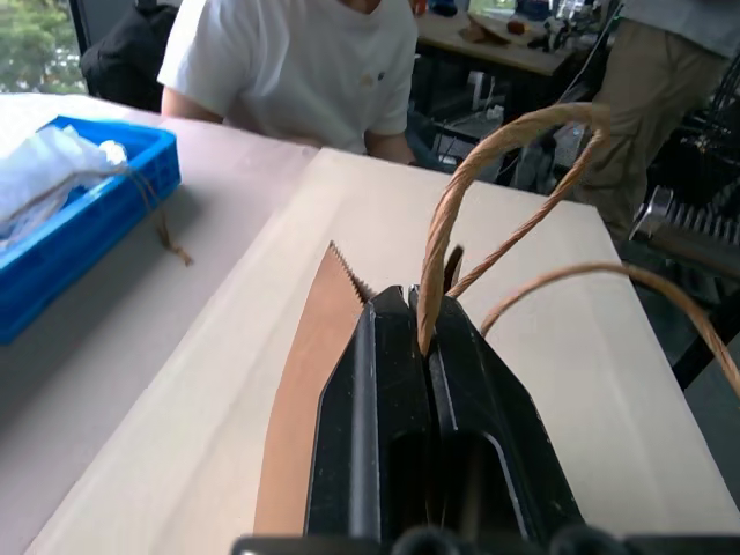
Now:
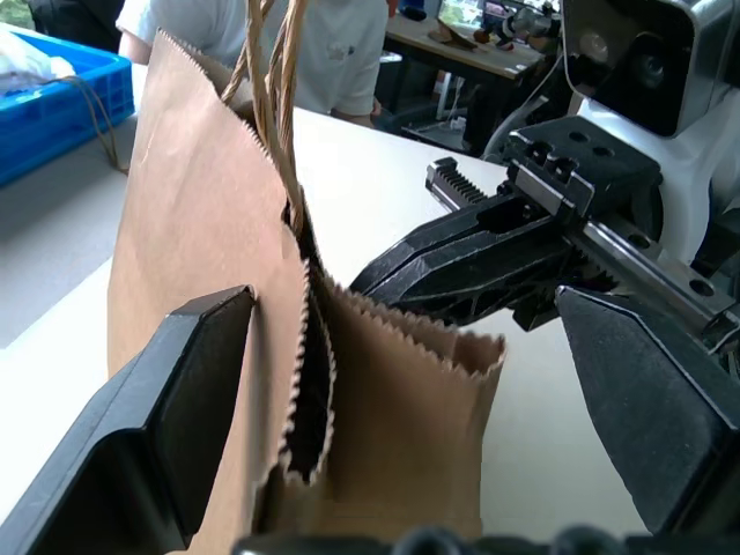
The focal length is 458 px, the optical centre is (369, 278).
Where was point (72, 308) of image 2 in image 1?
[142, 410]
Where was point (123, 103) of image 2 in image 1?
[170, 176]
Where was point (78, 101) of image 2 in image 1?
[131, 189]
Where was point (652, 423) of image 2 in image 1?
on the gripper
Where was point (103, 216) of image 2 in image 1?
[161, 305]
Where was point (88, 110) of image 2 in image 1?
[140, 195]
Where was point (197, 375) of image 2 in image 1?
on the gripper
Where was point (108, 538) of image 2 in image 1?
on the gripper
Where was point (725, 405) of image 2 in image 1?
on the gripper
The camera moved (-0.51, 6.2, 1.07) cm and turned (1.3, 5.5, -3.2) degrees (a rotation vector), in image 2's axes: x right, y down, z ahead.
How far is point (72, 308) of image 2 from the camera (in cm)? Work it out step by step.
Match in image 1: (142, 410)
Lens distortion: small
With the camera's turn undone = (142, 410) rotated by (-1.3, -5.5, 3.2) degrees = (75, 414)
Shift in y = 414 - 308 = 106 px
Pixels from centre = 414 - 278 = 136 px
Depth = (focal length * move down - pixels from centre * move ahead) / shift = (458 * 6.2 - 136 * 1.07) / 106 = (2839.6 - 145.52) / 106 = 2694.08 / 106 = 25.4 cm
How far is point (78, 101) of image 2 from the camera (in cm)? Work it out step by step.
Match in image 1: (131, 189)
Lens distortion: small
With the camera's turn undone = (131, 189) rotated by (-1.3, -5.5, 3.2) degrees = (79, 180)
Shift in y = 180 - 101 = 79 px
Pixels from centre = 180 - 278 = -98 px
Depth = (focal length * move down - pixels from centre * move ahead) / shift = (458 * 6.2 - (-98) * 1.07) / 79 = (2839.6 - (-104.86)) / 79 = 2944.46 / 79 = 37.3 cm
